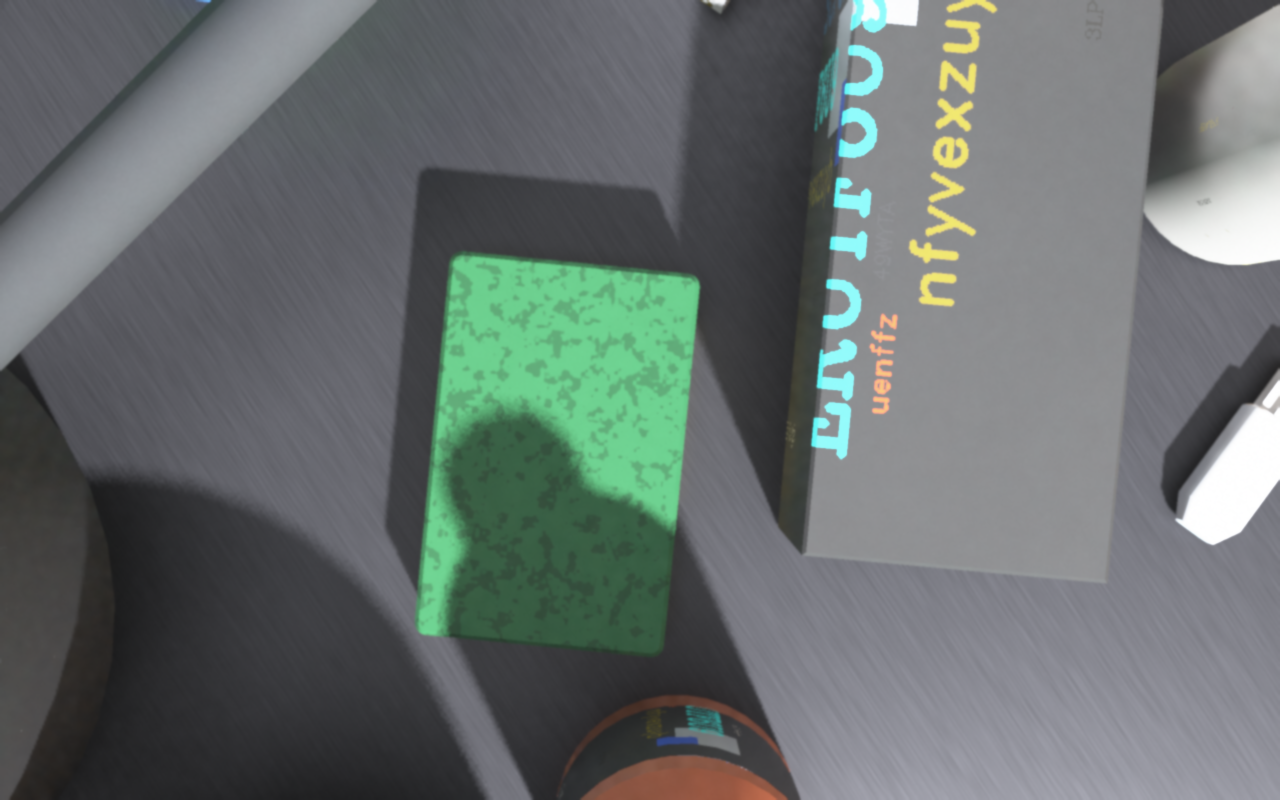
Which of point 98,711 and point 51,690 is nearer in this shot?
point 51,690

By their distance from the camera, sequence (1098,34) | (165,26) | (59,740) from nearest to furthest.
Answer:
(1098,34) → (59,740) → (165,26)

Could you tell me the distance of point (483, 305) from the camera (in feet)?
1.505

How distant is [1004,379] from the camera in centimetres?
41.2

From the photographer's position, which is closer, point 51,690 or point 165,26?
point 51,690

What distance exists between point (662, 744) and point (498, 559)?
2.48 inches

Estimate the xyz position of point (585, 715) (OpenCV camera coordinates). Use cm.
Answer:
(-1.3, 7.7, 48.6)

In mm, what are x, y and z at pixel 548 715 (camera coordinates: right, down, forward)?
(-22, 77, 486)

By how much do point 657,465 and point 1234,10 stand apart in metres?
0.180

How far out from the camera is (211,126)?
0.377m

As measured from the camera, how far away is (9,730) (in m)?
0.400

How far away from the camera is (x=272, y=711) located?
48.6 centimetres

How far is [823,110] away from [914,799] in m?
0.169

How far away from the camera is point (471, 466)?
18.08 inches

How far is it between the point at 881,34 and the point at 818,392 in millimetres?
75

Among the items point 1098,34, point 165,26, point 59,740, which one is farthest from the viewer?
point 165,26

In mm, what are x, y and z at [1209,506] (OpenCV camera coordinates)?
(135, 25, 472)

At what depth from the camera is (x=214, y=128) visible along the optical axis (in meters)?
0.377

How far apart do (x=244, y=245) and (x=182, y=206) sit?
1.8 centimetres

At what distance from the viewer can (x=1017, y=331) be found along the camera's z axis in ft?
1.352

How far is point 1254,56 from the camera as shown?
386 millimetres

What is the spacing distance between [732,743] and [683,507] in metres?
0.070

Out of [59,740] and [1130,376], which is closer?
[59,740]
